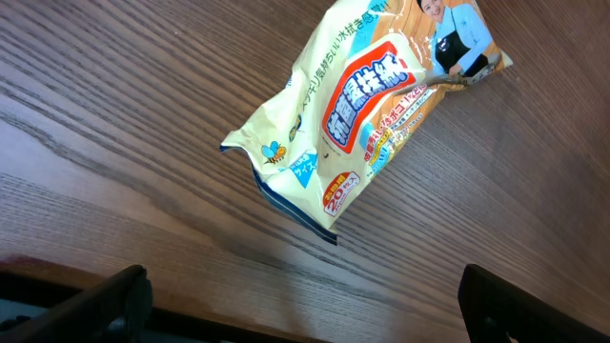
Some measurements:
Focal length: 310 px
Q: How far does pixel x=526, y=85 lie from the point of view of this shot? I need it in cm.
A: 29.0 cm
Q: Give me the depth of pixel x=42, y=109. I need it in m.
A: 0.203 m
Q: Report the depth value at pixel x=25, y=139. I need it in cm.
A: 20.7 cm
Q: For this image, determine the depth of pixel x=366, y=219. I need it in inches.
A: 12.1 in
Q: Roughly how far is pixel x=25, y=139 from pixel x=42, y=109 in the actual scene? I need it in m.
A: 0.026 m
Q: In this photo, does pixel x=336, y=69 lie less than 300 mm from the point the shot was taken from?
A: Yes
